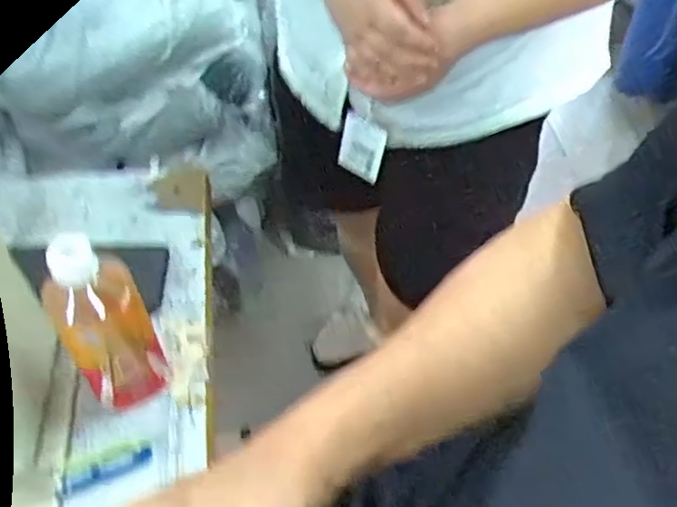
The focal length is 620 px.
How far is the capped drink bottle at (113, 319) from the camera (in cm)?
48.7
